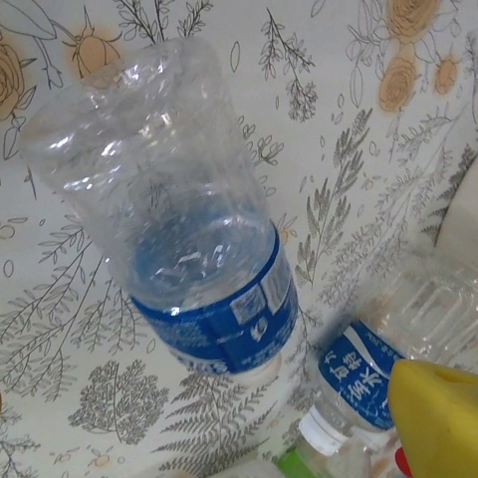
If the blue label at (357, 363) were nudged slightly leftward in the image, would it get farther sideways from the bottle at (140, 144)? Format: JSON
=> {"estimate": "no"}
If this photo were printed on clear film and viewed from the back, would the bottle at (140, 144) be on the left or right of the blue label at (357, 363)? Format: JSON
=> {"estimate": "right"}
